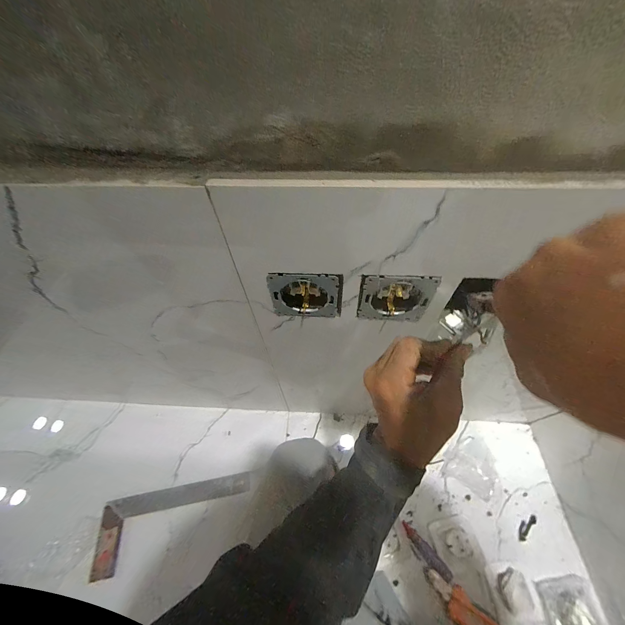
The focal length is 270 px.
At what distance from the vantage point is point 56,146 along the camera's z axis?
186 millimetres

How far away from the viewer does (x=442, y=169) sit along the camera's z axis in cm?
18.4

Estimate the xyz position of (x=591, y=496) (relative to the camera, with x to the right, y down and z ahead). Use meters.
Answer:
(0.551, 0.363, 0.528)

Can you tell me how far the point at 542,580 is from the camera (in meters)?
0.493

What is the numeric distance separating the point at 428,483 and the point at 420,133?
0.671 metres

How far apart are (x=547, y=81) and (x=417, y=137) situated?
66 mm

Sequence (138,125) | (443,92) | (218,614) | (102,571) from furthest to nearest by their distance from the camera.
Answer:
1. (102,571)
2. (218,614)
3. (138,125)
4. (443,92)

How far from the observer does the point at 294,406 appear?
2.225 ft

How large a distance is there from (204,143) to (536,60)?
193mm

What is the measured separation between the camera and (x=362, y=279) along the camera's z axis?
258 millimetres

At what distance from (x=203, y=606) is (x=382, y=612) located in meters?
0.358

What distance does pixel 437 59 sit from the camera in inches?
5.46

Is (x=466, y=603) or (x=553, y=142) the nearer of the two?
(x=553, y=142)

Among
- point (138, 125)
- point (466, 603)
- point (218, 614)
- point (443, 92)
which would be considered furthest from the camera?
point (466, 603)

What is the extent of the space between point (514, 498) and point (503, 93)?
740 mm

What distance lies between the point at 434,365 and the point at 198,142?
257 millimetres

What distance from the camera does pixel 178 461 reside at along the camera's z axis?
0.634 meters

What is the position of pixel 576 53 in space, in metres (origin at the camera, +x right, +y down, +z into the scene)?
(0.133, -0.131, 0.135)

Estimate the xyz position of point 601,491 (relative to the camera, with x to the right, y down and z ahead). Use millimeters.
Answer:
(557, 346, 516)

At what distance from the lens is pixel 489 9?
12.4 cm

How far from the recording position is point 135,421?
69.7cm

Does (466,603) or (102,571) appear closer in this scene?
(466,603)

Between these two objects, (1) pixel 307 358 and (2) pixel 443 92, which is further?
(1) pixel 307 358
